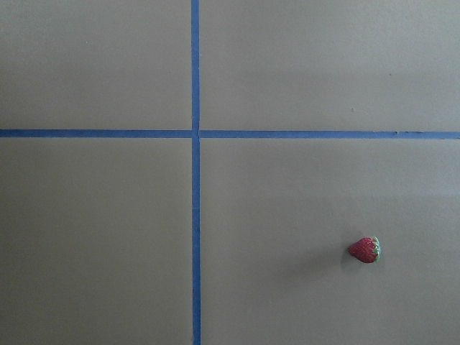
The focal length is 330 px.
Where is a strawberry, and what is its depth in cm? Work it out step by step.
Position in the image: (366, 249)
Edges: (349, 251), (379, 249)
Apparent span = sqrt((379 - 349)^2 + (251 - 249)^2) = 30 px
Physical span: about 3.6 cm
Distance = focal length * physical span / apparent span = 330 * 3.6 / 30 = 39.6 cm
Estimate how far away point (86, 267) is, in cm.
40.4
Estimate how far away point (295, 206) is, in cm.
42.9
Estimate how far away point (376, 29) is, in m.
0.449
